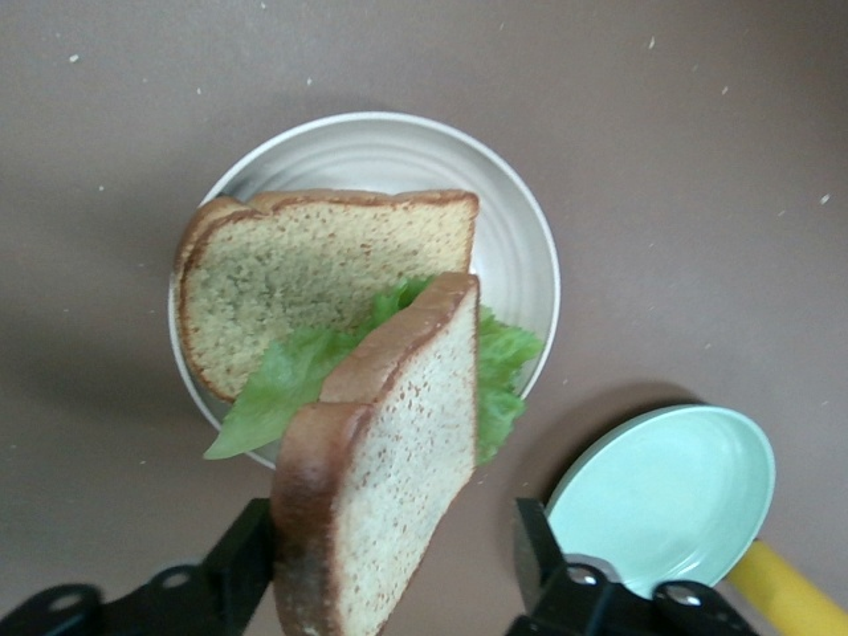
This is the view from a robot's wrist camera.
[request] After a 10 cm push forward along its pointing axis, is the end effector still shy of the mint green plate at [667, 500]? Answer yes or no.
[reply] Yes.
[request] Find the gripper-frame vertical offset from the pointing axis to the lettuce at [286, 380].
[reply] 3.1 cm up.
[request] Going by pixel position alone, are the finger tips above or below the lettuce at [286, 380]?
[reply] Below.
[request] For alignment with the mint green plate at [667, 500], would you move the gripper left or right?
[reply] right
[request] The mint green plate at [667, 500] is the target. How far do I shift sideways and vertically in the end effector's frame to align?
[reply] 19.8 cm to the right, 9.7 cm down.
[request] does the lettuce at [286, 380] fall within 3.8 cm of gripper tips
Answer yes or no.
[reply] No.
